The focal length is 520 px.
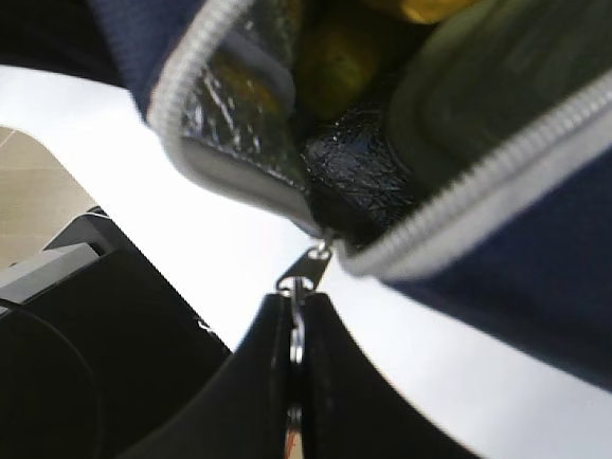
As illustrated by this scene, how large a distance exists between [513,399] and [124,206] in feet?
0.745

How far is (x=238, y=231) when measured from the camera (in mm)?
283

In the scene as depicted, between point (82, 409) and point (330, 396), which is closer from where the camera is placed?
point (330, 396)

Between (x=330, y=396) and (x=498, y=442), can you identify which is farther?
(x=498, y=442)

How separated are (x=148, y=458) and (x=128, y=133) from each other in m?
0.250

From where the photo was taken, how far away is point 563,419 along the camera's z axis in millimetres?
262

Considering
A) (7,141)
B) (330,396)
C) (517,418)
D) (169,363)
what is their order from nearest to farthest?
1. (330,396)
2. (517,418)
3. (169,363)
4. (7,141)

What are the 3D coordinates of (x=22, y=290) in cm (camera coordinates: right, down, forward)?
(-40.7, 8.7, 74.9)

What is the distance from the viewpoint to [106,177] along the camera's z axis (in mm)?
287

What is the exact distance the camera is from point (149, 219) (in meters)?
0.288

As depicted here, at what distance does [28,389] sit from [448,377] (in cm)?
51.6

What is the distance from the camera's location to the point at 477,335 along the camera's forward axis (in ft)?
0.874

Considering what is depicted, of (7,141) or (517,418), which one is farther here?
(7,141)

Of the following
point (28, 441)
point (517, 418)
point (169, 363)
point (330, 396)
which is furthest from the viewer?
point (169, 363)

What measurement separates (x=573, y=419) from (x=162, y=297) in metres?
0.689

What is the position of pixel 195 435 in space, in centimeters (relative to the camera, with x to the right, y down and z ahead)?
(-1.4, 2.6, 6.7)

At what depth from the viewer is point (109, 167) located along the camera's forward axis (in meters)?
0.286

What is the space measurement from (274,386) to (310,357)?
1.2 cm

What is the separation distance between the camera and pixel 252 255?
282 mm

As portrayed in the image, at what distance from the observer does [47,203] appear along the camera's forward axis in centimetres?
106.4

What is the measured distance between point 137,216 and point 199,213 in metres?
0.035

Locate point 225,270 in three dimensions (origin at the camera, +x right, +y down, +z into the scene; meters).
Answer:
(-0.044, 0.022, 0.284)

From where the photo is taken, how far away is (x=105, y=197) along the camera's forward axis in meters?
0.286
